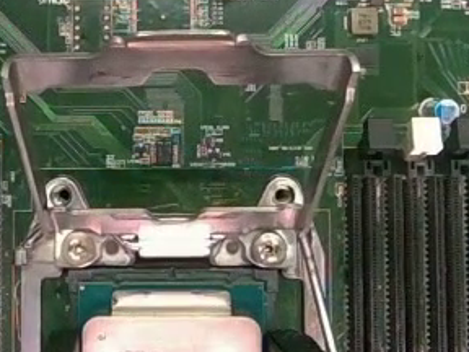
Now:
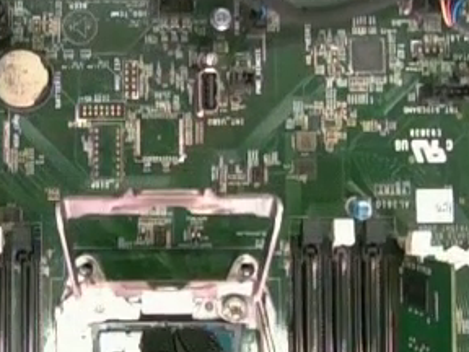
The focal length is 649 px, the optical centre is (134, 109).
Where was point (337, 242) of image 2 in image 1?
[417, 149]
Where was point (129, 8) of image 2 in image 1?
out of view
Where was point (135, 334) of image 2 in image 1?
[130, 287]
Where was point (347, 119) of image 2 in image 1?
out of view
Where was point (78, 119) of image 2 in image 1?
out of view
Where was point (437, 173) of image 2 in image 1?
out of view
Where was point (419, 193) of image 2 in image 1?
out of view
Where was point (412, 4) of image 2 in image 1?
out of view
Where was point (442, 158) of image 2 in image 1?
out of view
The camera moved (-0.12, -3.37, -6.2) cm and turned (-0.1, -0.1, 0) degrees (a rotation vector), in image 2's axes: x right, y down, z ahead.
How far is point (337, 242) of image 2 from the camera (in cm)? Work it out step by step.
In image 1: (417, 149)
Lens distortion: small
With the camera's turn undone = (417, 149) rotated by (0.1, 0.1, 0) degrees = (418, 148)
Disparity in y = 148 − 242 = -94 px
Pixels from centre = 148 − 109 = 39 px
Depth = (focal length × move down − pixels from centre × move ahead) / disparity = (649 × (-3.37) − 39 × (-6.2)) / (-94) = (-2187.13 − (-241.8)) / (-94) = -1945.33 / (-94) = 20.7 cm
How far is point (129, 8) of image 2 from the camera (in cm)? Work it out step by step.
In image 1: out of view, so can't triangulate
Estimated depth ≈ 23.2 cm
